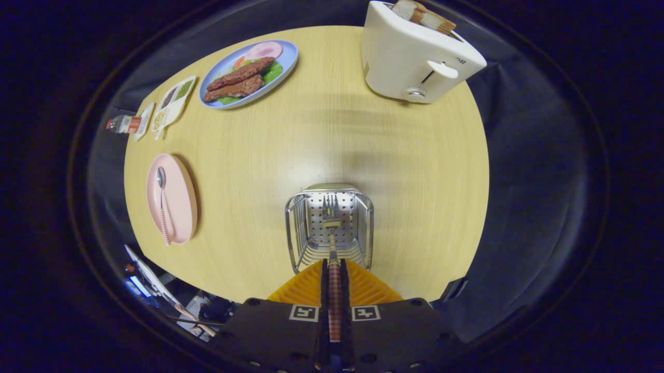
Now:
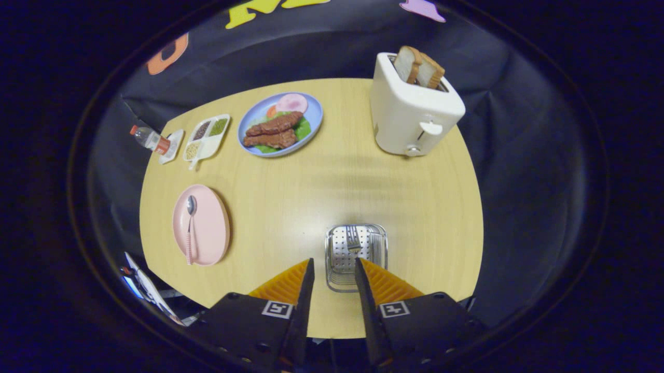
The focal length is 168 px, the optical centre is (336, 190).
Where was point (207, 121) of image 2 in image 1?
[175, 87]
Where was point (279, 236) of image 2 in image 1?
[247, 201]
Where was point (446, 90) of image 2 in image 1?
[459, 40]
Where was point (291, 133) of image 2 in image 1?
[256, 79]
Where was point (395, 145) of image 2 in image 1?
[391, 87]
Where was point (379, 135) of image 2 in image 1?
[370, 74]
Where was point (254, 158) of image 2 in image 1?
[216, 112]
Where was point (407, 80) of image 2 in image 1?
[409, 20]
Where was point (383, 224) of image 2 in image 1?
[371, 183]
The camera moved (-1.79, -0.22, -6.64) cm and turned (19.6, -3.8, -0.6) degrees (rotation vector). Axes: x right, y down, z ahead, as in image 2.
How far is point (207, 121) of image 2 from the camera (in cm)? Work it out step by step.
In image 1: (175, 87)
Lens distortion: too large to triangulate
Depth ≈ 36.4 cm
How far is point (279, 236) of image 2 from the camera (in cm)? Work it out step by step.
In image 1: (247, 201)
Lens distortion: too large to triangulate
Depth ≈ 29.3 cm
